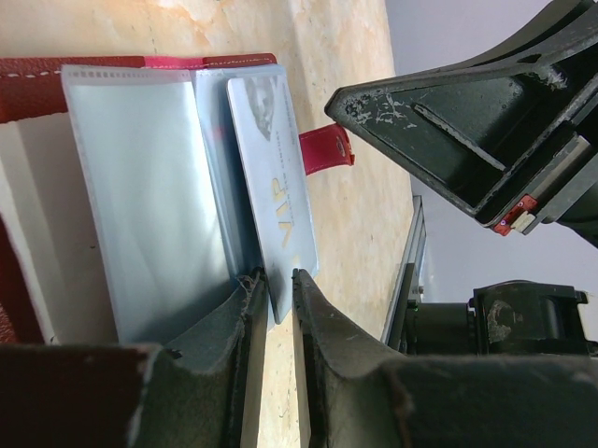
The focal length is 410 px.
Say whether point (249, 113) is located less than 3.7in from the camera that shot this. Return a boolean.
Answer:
false
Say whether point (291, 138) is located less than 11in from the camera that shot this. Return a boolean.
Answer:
true
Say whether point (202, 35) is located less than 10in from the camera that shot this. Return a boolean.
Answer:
true
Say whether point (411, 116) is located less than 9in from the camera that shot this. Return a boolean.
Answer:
true
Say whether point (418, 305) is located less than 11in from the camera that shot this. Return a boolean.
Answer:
false
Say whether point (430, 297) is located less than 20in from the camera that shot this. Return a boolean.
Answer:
false
